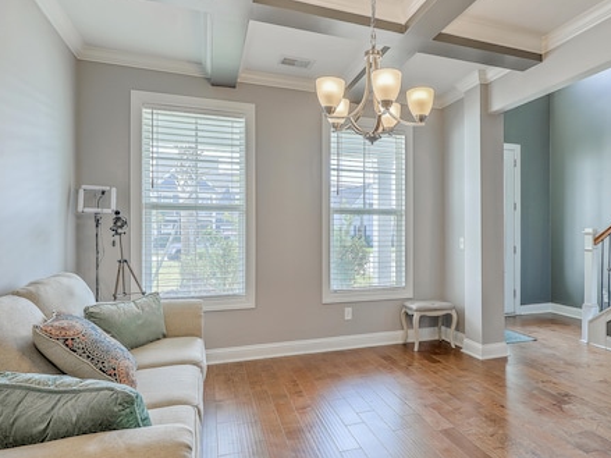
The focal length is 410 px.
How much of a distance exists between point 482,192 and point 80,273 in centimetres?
382

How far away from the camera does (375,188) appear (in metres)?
4.57

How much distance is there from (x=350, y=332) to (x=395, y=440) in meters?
2.06

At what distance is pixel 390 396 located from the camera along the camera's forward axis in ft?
10.2

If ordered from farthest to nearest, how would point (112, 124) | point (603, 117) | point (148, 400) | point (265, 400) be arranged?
point (603, 117), point (112, 124), point (265, 400), point (148, 400)

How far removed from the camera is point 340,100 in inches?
99.0

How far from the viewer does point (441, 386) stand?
3253mm

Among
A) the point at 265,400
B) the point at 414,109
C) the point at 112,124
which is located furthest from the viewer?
the point at 112,124

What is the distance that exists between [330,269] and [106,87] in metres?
2.65

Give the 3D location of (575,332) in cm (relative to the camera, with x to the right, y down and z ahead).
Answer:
(350, 133, 487)

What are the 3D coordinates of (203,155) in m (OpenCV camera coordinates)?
(-0.94, -0.70, 4.16)

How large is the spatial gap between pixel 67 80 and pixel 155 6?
106 cm

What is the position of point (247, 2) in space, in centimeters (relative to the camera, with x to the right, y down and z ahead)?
(-34, -139, 266)

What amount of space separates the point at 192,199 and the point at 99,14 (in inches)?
62.1

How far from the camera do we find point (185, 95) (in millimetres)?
4117

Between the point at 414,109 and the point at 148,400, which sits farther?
the point at 414,109

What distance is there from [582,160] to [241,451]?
6092 mm

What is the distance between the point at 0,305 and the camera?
193cm

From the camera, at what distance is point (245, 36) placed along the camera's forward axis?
3.15m

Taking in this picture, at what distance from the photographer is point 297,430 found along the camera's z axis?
8.61 ft

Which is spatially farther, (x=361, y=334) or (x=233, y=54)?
(x=361, y=334)

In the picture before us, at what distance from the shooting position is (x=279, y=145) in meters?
4.31
